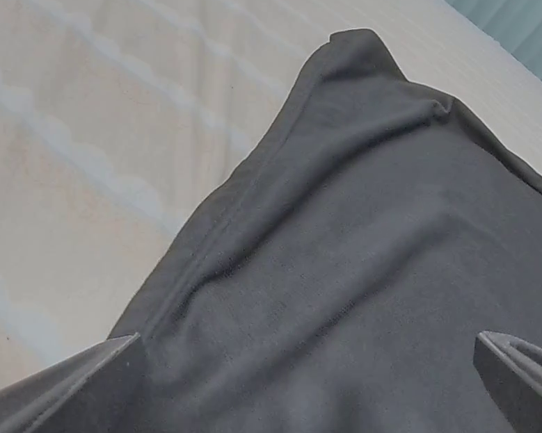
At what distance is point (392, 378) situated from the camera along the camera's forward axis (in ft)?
0.550

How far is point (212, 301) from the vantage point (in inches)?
6.07

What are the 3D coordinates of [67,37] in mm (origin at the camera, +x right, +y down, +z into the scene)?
(-136, -111, 201)

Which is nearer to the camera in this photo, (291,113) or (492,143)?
(291,113)

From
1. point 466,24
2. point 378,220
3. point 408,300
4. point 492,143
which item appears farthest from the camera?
point 466,24

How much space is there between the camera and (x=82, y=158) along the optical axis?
0.554 ft

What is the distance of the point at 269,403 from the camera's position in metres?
0.141

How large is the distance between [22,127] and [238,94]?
0.137m

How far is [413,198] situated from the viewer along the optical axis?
0.253 m

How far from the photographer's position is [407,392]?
0.167 m

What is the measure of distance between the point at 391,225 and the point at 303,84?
0.132 metres

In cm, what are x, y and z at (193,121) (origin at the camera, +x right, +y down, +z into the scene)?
(-4.8, -5.6, 21.1)

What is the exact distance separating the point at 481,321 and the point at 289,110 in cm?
19.8

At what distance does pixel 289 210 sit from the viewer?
191mm

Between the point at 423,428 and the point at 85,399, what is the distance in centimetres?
15.7

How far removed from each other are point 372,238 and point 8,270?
0.607ft

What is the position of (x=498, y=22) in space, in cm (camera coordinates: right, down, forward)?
(100.2, -84.5, 125.5)

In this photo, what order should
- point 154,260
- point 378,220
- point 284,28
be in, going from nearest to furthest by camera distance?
point 154,260, point 378,220, point 284,28

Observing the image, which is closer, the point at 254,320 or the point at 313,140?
the point at 254,320

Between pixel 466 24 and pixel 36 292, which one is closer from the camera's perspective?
pixel 36 292

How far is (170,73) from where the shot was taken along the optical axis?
8.81 inches

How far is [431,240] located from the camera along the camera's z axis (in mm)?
236
